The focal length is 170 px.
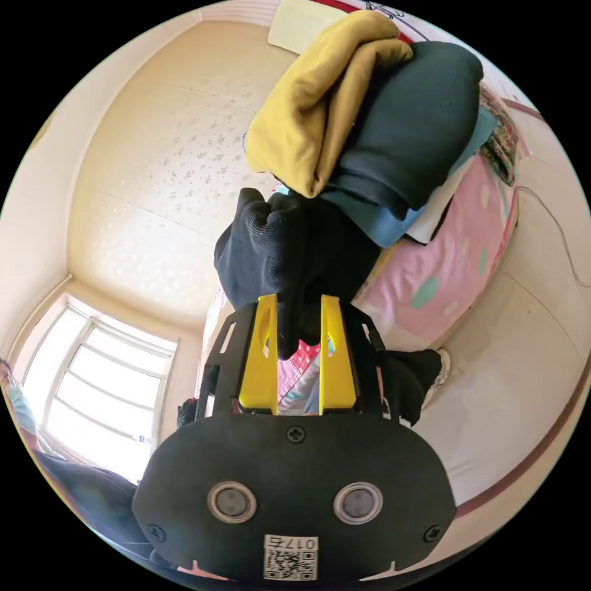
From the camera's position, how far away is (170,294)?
6.206 feet

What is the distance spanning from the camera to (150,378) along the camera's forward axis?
4.950 feet

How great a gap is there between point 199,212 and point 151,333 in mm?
1641

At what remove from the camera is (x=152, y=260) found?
1.59 metres

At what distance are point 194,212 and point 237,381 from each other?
2.00 meters

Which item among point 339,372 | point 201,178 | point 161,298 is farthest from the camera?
point 161,298

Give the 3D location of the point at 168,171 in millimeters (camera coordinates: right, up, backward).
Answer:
(-1276, 1319, -1142)

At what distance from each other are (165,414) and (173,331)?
1.11m

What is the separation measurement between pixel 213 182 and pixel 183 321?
1.84 metres

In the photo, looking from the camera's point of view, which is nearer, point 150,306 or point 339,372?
point 339,372

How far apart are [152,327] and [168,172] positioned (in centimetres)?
190.4

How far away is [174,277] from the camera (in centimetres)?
179.2

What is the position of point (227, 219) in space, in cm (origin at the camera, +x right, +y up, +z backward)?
(-71.3, 87.7, -161.9)

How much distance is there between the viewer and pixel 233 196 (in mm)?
1503

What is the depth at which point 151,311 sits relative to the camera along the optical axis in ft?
6.34

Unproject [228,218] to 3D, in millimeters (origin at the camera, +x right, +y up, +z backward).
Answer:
(-699, 882, -1618)

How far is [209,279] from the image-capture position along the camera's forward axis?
1.93 metres

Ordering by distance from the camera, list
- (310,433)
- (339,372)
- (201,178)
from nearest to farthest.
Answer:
(310,433) → (339,372) → (201,178)

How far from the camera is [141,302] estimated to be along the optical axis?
1.81m

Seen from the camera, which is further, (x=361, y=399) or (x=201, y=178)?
(x=201, y=178)

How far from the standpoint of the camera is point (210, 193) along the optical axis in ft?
4.67

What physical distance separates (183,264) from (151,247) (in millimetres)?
454

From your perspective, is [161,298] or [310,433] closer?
[310,433]
